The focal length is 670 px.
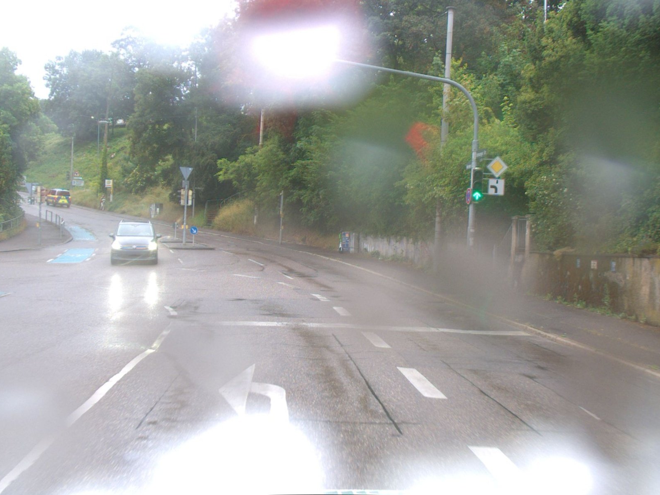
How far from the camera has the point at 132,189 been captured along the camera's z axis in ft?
250

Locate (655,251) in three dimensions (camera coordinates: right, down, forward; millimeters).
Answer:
(6331, 70, 13059)

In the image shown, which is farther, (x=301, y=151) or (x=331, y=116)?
(x=301, y=151)

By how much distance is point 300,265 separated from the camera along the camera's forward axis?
27817 millimetres

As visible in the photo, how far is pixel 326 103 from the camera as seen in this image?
129ft

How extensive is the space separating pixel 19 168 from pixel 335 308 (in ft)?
121

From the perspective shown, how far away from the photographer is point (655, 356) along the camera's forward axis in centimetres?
949

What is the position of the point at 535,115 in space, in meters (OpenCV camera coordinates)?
(5.64, -3.45, 18.32)

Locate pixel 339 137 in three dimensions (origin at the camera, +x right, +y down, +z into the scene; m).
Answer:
(0.50, -5.51, 35.14)

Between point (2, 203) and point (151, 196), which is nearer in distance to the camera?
point (2, 203)

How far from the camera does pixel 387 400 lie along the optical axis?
21.8 feet

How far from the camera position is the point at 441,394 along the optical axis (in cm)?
695

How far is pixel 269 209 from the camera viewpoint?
47.2 m

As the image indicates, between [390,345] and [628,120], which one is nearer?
[390,345]

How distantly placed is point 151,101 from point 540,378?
57.5 meters

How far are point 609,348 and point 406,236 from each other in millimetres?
19760

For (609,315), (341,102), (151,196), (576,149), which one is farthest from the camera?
(151,196)

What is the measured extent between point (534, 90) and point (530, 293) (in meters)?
5.51

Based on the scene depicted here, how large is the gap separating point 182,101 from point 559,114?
1907 inches

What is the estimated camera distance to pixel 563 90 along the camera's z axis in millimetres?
18686

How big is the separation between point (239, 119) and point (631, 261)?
2031 inches

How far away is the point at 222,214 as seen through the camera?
2144 inches

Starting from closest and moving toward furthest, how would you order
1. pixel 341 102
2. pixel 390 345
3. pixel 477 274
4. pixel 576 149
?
1. pixel 390 345
2. pixel 576 149
3. pixel 477 274
4. pixel 341 102
